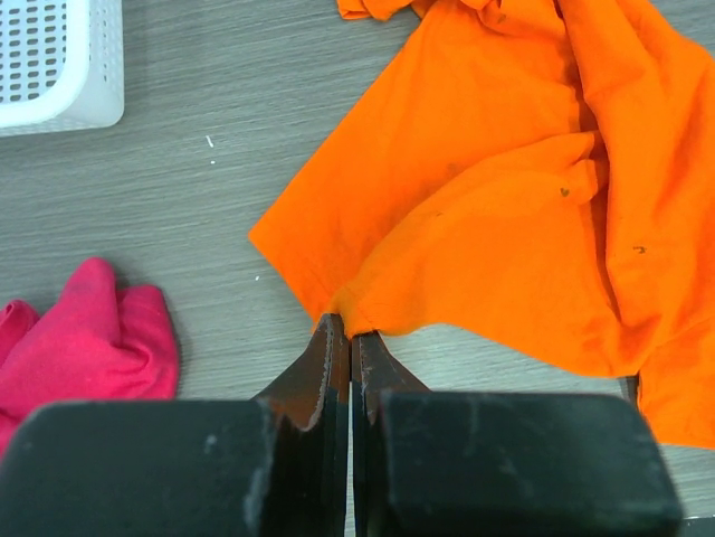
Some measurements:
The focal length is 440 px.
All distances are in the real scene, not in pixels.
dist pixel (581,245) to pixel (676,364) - 10.5 centimetres
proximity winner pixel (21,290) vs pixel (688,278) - pixel (688,278)
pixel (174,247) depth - 35.2 centimetres
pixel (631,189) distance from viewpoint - 30.3 centimetres
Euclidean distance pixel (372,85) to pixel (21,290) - 33.2 centimetres
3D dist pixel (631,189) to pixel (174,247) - 34.4 centimetres
